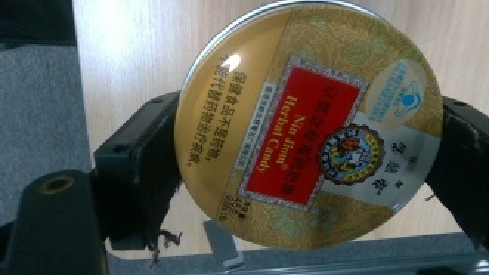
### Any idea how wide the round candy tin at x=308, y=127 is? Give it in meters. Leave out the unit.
0.067

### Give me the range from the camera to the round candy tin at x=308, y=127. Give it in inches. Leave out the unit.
3.1

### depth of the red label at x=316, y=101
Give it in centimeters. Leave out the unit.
7.6

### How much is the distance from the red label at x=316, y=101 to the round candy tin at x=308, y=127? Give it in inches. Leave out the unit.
0.3

